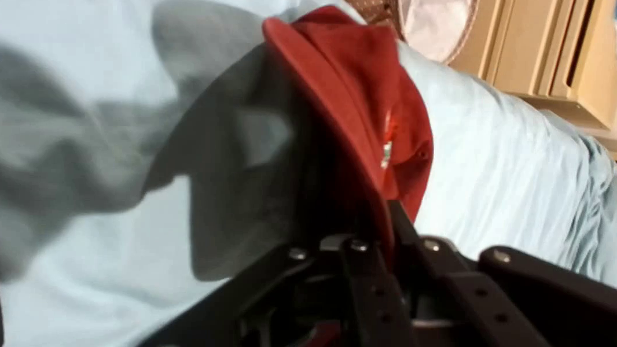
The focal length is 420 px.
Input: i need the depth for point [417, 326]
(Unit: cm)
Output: Around 9.7 centimetres.
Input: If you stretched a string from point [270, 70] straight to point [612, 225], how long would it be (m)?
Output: Around 0.993 metres.
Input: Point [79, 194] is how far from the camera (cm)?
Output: Around 17.4 centimetres.
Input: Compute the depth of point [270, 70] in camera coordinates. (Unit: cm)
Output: Around 23.8 centimetres.
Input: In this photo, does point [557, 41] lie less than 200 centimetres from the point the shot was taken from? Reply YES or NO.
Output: YES.
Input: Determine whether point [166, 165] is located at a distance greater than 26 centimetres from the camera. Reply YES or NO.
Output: NO.
